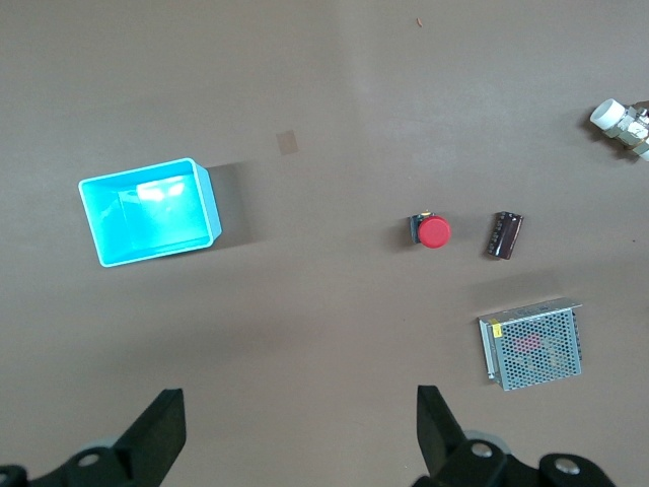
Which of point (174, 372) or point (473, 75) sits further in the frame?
point (174, 372)

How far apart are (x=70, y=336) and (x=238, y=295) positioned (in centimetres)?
25.5

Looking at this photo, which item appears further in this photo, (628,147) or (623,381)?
(623,381)

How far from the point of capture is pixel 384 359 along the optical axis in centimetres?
57.0

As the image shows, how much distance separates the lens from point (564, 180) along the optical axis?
535 millimetres

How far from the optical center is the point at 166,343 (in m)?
0.567

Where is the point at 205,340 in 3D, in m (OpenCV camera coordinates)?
(-0.177, 0.134, 0.566)

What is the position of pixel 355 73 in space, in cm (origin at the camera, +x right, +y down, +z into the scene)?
(3.7, -23.0, 51.6)

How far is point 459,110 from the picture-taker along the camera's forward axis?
52.2 centimetres

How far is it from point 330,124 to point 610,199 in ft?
1.316

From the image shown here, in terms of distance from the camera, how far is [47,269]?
1.812 feet

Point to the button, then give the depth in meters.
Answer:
(434, 231), 0.470 meters

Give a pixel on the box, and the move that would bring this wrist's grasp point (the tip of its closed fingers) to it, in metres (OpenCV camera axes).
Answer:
(151, 210), offset (-0.233, -0.114, 0.377)

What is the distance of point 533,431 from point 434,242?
35.5 centimetres

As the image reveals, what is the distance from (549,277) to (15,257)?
75.5 cm

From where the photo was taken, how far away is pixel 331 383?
1.887 ft

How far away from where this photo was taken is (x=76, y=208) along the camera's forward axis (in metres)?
0.541

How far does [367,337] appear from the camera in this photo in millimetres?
566
